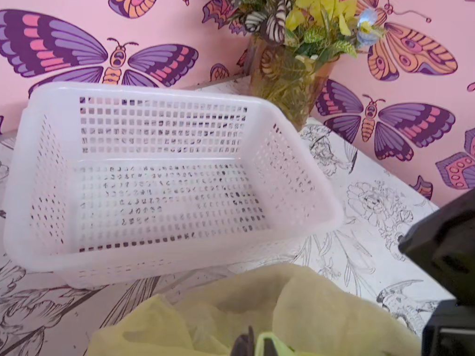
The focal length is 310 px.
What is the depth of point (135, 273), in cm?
33.4
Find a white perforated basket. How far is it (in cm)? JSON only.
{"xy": [157, 182], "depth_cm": 47.7}
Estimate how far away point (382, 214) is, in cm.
59.1
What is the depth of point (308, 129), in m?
0.727
